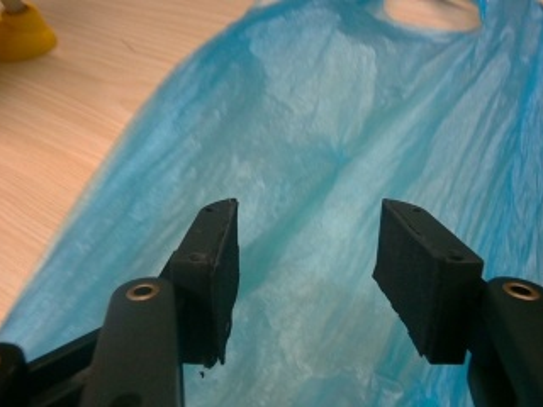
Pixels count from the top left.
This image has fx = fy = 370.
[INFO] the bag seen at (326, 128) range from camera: 8.6 inches
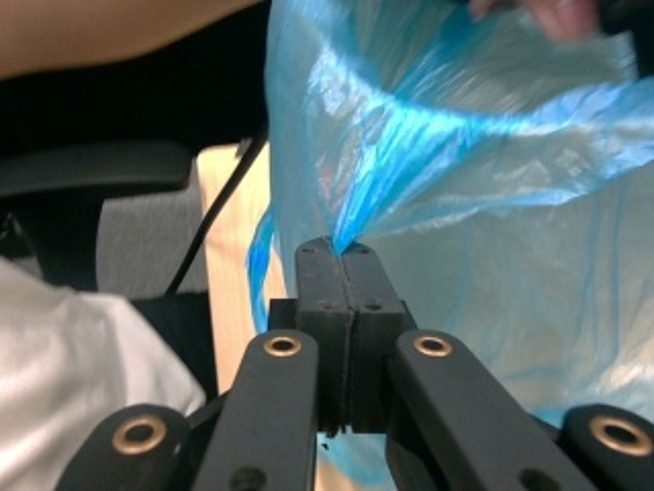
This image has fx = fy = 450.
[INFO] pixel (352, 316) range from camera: 3.3 inches
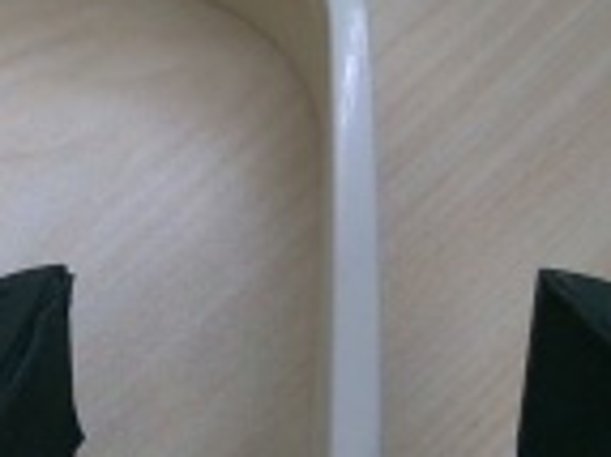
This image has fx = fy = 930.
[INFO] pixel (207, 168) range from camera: 6.3 inches
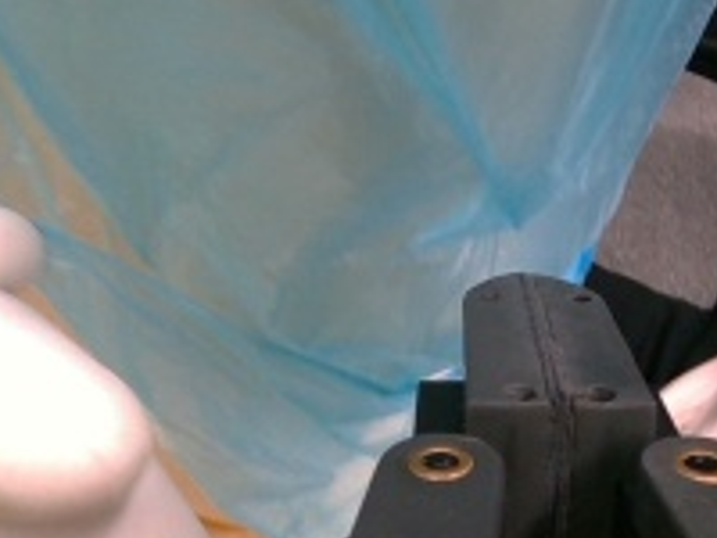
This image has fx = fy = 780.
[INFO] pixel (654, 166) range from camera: 55.8 inches
